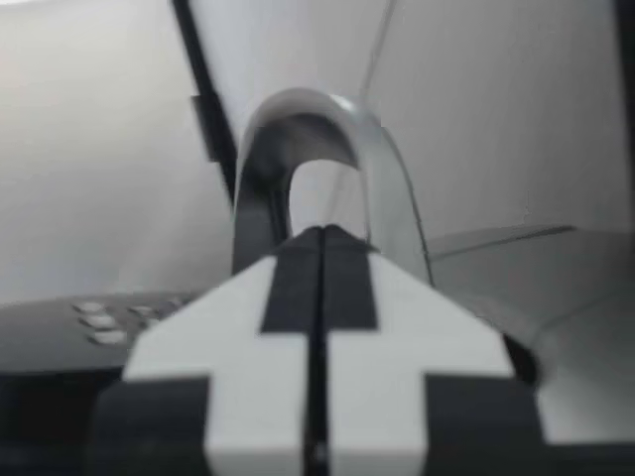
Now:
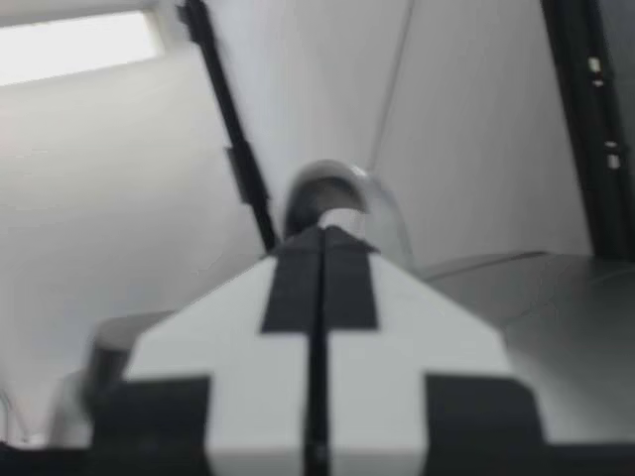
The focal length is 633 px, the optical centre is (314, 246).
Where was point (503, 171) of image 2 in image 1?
[519, 126]
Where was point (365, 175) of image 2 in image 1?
[354, 109]
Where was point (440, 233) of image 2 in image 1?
[434, 201]
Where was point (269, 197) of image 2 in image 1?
[239, 155]
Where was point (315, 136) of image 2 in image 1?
[291, 84]
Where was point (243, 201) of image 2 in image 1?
[210, 159]
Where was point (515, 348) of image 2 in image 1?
[562, 368]
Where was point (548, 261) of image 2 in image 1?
[580, 240]
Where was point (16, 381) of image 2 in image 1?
out of view
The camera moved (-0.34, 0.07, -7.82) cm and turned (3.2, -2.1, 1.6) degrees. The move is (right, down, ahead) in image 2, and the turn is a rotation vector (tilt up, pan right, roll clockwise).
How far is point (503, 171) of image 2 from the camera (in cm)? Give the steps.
Match in image 1: (519, 126)
Lens distortion: small
Corrected for the turn = (519, 126) rotated by (-3.2, 2.1, -1.6) degrees = (540, 155)
Disparity in x = 540 - 503 = 37 px
Pixels from centre = 540 - 314 = 226 px
Depth = (focal length * move right - pixels from centre * move ahead) / disparity = (633 * (-0.34) - 226 * (-7.82)) / 37 = (-215.22 - (-1767.32)) / 37 = 1552.1 / 37 = 41.9 cm
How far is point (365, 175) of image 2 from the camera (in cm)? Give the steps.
Match in image 1: (354, 109)
Lens distortion: small
Corrected for the turn = (354, 109) rotated by (-3.2, 2.1, -1.6) degrees = (373, 144)
Disparity in y = 144 - 175 = -31 px
Pixels from centre = 144 - 246 = -102 px
Depth = (focal length * move down - pixels from centre * move ahead) / disparity = (633 * 0.07 - (-102) * (-7.82)) / (-31) = (44.31 - 797.64) / (-31) = -753.33 / (-31) = 24.3 cm
